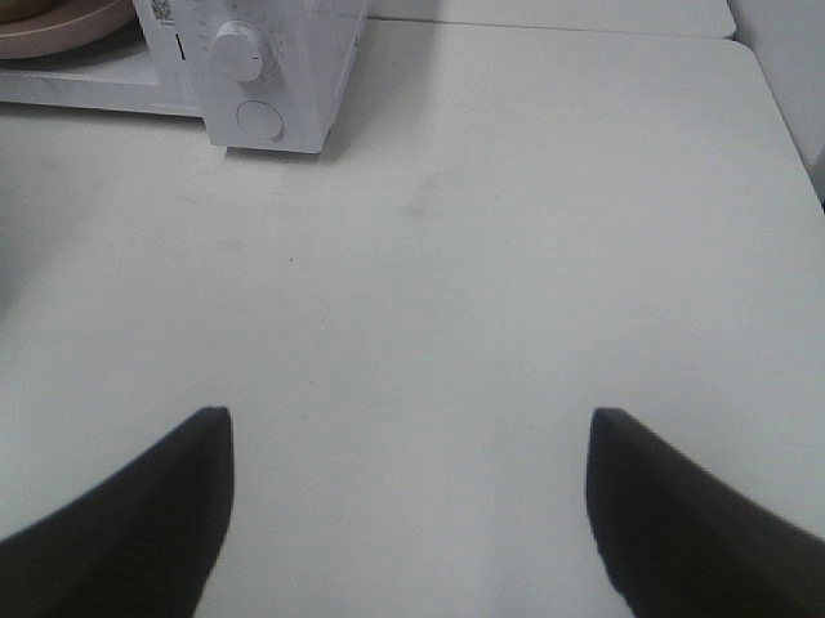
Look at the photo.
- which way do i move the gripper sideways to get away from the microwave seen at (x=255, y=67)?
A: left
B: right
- B: right
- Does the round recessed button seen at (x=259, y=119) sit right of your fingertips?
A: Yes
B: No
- B: No
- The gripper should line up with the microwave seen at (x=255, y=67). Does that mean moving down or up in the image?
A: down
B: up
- B: up
